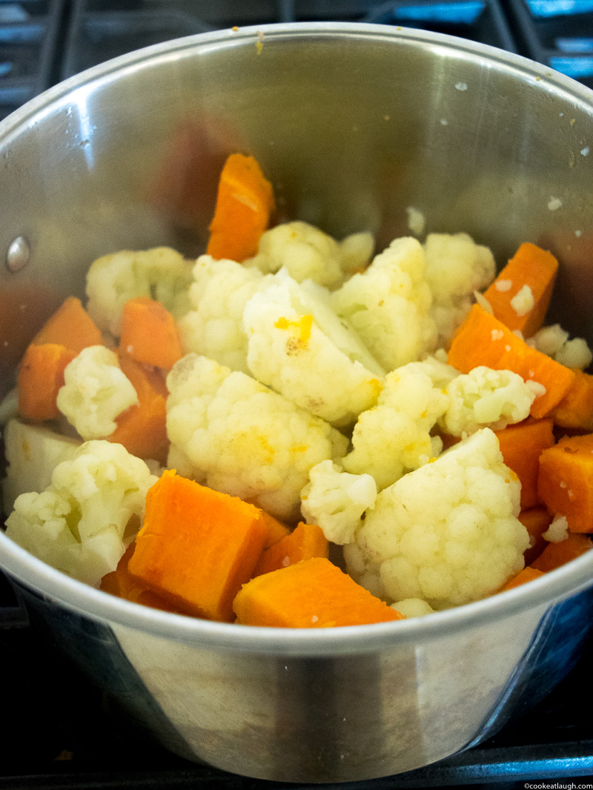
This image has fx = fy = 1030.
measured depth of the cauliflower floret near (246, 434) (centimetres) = 34.5
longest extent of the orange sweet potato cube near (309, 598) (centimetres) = 4.8
